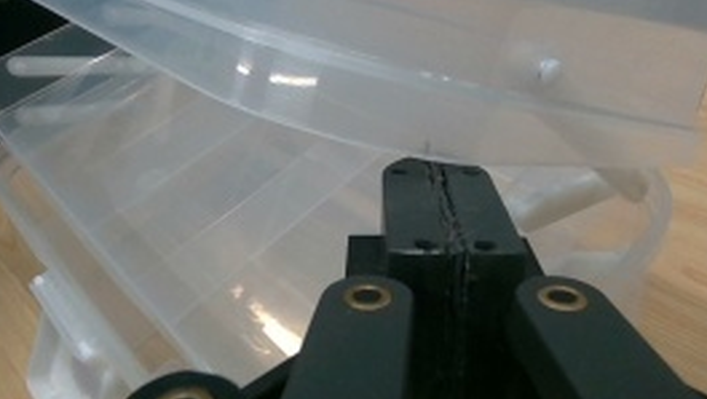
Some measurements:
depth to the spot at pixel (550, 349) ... 6.3 centimetres.
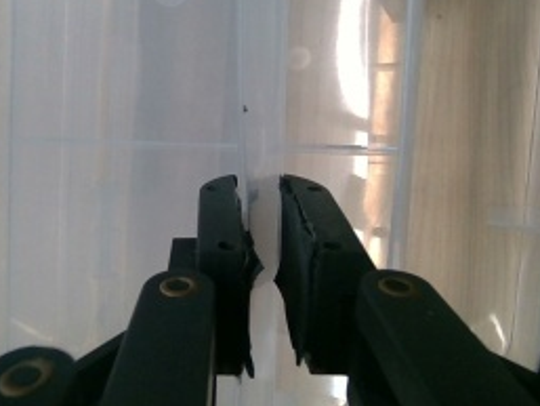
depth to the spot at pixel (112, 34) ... 18.5 centimetres.
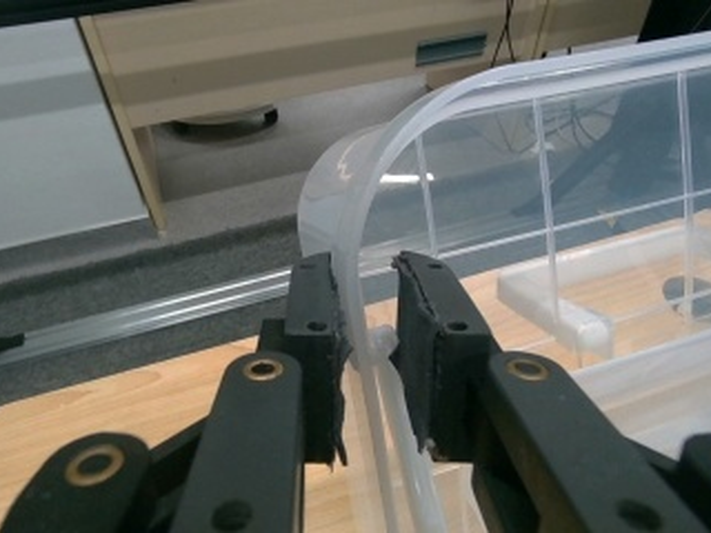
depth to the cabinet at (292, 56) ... 117.9 centimetres.
